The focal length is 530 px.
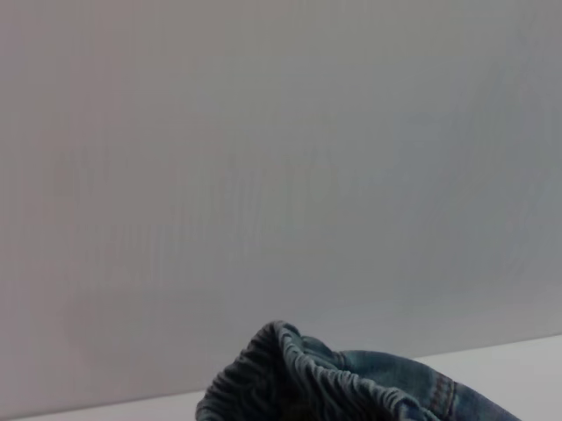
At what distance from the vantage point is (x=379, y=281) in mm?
410

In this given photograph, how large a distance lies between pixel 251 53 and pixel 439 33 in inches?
4.45

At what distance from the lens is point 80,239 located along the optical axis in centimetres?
31.9

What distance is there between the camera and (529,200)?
41.4 cm

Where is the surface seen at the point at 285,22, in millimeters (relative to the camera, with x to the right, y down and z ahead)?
(5, -101, 284)

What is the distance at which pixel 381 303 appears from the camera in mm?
423

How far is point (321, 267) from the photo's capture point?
1.263 ft

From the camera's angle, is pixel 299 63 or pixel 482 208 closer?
pixel 299 63

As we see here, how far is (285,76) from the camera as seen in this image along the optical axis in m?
0.300

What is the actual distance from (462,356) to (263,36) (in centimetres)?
33.4

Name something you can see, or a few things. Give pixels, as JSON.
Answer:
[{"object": "shorts", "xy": [299, 376]}]

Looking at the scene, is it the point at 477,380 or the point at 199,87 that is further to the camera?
the point at 477,380

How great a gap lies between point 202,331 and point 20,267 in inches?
5.06

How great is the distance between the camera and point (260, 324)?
39.7 centimetres

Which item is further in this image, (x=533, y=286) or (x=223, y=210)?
(x=533, y=286)

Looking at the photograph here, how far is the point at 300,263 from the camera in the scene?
37.7 centimetres

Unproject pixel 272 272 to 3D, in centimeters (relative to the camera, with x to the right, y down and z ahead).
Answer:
(-0.3, 4.1, 37.4)

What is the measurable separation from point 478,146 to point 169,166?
0.210 meters
